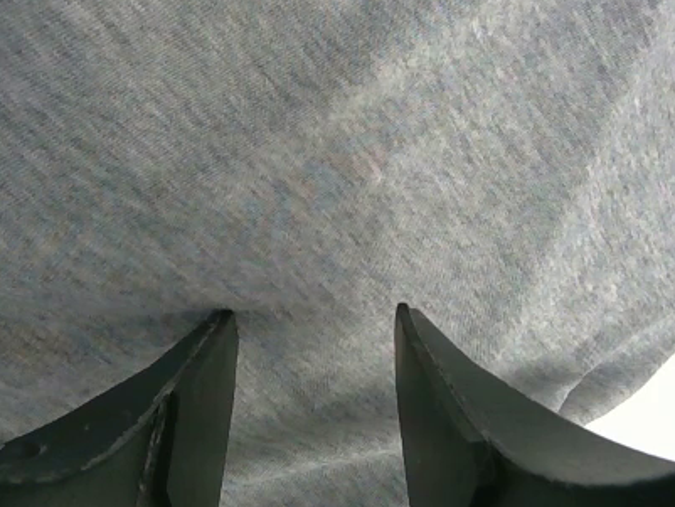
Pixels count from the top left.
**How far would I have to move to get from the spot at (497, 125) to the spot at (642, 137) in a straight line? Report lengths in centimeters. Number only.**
5.0

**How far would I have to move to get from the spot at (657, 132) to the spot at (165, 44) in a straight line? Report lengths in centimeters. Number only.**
13.4

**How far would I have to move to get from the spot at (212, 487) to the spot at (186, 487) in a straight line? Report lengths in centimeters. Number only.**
2.4

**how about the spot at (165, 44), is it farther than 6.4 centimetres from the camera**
Yes.

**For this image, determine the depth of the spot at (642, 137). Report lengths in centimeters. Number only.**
17.7

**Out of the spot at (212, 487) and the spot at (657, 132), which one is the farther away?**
spot at (657, 132)

